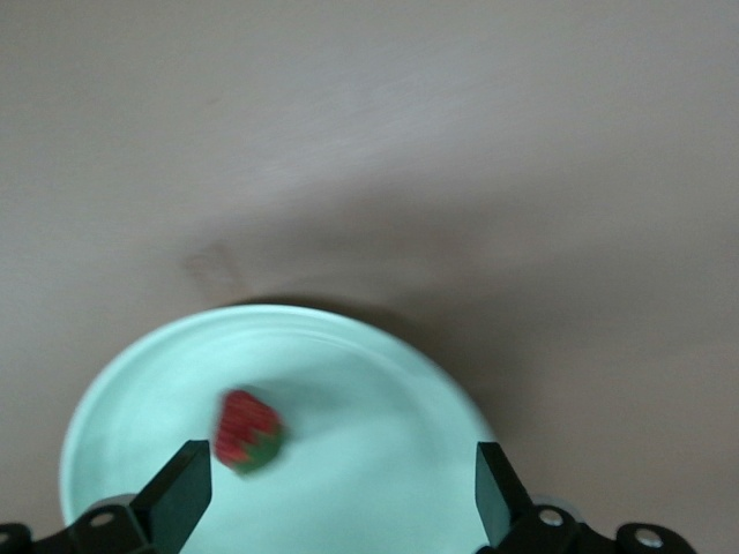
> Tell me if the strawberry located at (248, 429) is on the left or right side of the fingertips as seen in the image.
left
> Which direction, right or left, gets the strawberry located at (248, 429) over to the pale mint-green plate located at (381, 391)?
right
